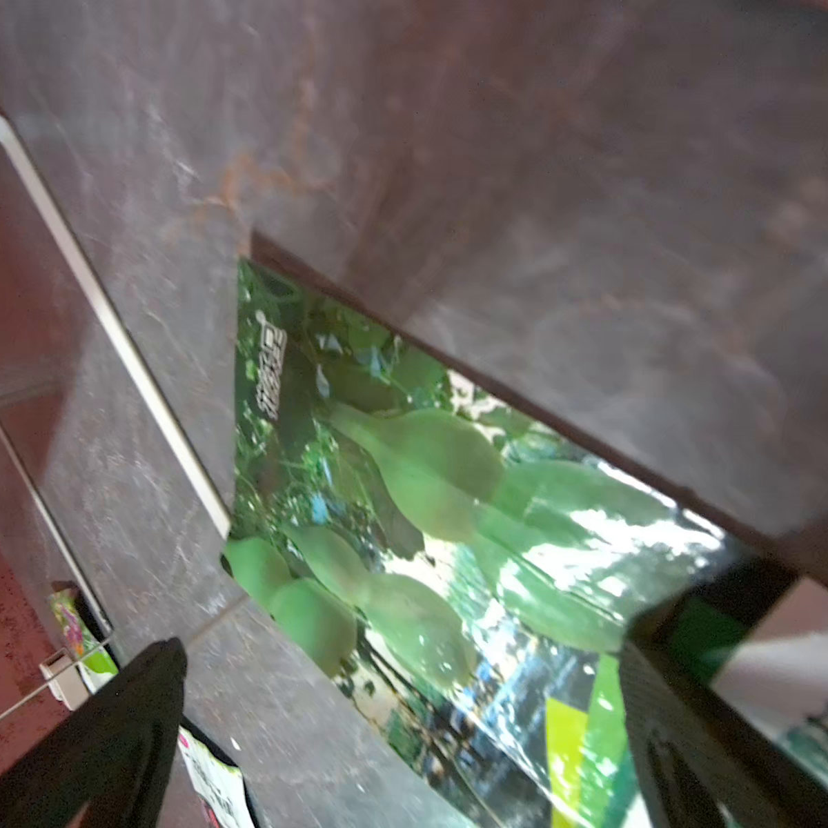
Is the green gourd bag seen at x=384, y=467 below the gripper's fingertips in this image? No.
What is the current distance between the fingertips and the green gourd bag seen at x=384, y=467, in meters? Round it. 0.04 metres.
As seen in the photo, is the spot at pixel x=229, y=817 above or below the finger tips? Below.
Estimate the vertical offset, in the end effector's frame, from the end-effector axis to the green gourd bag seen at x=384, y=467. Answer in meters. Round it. 0.02 metres up.
